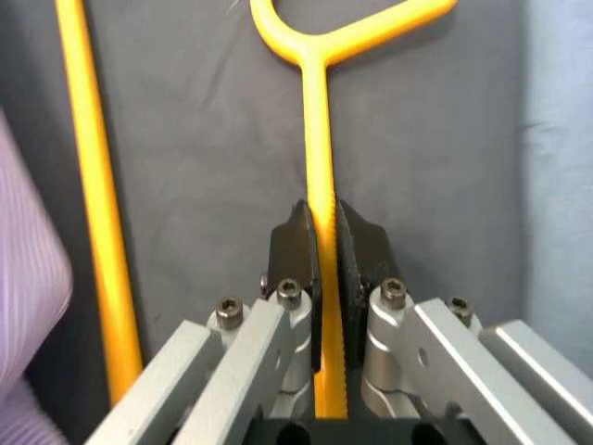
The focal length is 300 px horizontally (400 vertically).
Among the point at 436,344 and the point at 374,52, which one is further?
the point at 374,52

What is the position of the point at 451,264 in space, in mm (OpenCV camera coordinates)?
(78, 15, 148)

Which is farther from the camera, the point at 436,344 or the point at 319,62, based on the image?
the point at 319,62

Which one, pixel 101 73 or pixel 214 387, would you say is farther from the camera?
pixel 101 73

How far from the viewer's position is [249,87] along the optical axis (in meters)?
0.16

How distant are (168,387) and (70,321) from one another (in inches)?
5.15

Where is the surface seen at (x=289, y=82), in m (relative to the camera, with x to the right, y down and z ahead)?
(-0.002, -0.055, 0.158)

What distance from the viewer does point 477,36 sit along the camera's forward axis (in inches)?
5.99

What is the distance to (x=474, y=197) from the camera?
149 millimetres

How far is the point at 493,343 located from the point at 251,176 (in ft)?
0.39

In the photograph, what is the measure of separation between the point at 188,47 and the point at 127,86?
3.7cm

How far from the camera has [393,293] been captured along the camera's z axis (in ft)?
0.28

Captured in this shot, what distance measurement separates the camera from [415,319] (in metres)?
0.07

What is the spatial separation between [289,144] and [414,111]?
6.5 cm

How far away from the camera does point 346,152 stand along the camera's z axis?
155 millimetres

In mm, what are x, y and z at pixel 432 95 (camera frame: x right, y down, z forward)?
(71, -49, 153)

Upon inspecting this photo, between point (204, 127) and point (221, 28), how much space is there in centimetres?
4.1

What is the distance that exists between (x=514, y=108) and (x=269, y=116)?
0.12 m

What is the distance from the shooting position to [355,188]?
0.506ft

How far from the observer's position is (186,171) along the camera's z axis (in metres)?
0.16

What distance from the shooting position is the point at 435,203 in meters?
0.15
